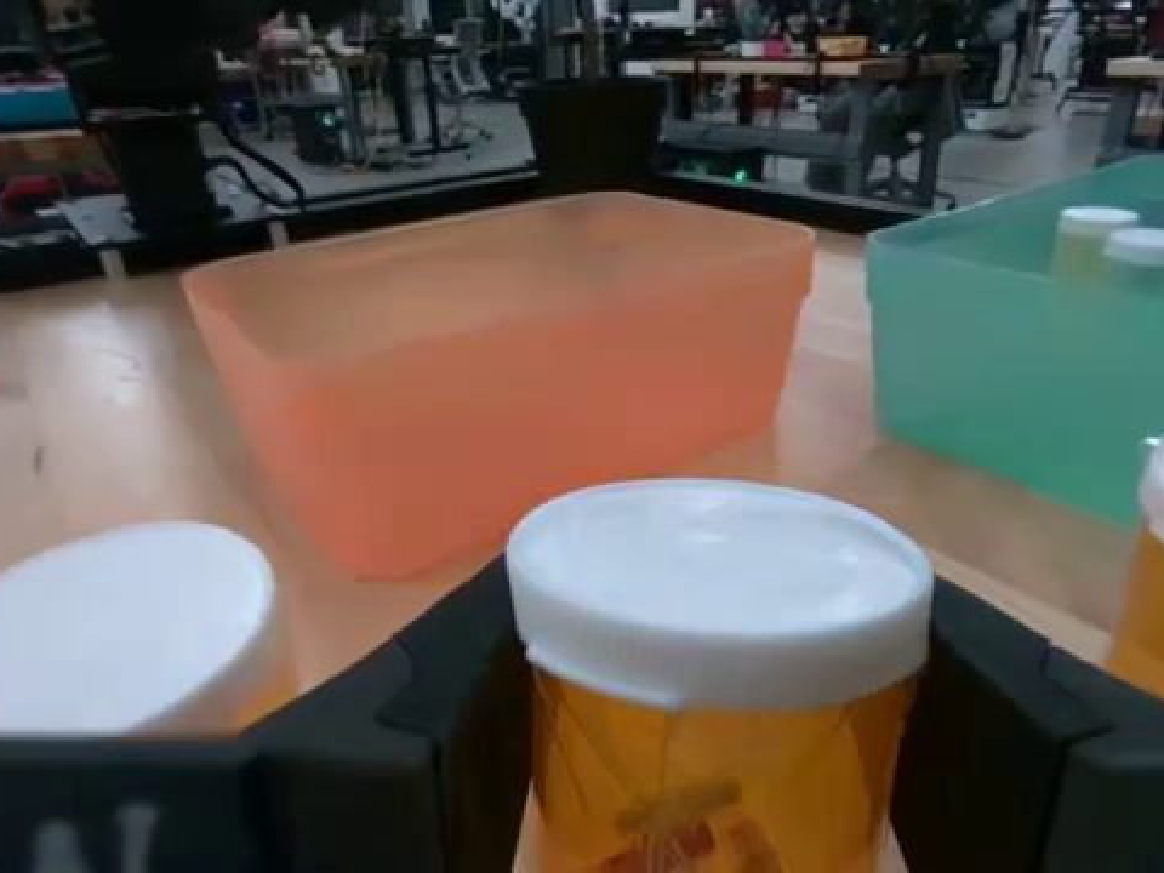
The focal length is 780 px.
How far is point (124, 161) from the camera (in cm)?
52.0
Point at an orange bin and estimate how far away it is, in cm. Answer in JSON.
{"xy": [493, 360], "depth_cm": 19.9}
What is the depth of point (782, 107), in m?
3.697
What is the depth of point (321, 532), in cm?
21.4
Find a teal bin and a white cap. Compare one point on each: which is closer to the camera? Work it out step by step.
Teal bin: at (1039, 372), depth ≈ 23.1 cm
White cap: at (731, 595), depth ≈ 6.9 cm
Compare the depths: 6.9 < 23.1
Closer to the camera: white cap
